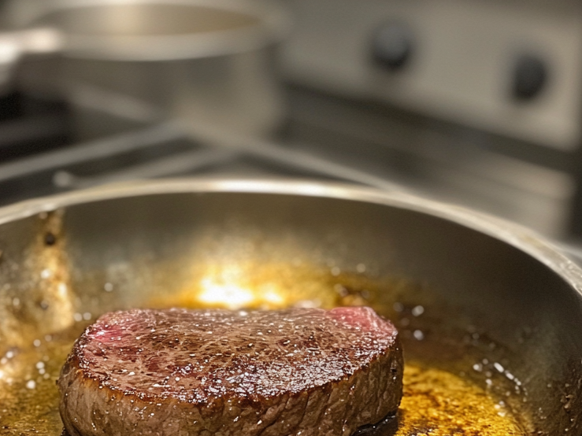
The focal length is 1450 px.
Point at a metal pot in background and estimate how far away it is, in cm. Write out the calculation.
Location: (162, 42)
Edges: (5, 4), (273, 69)
Size in pixels = √((273 − 5)² + (69 − 4)²) = 276 px
Actual size ≈ 20.7 cm
Distance = focal length × actual size / size in pixels = 1450 × 20.7 / 276 = 108.8 cm
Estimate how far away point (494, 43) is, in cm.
121.8
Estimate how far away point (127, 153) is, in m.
0.899
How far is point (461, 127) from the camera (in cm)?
127.3
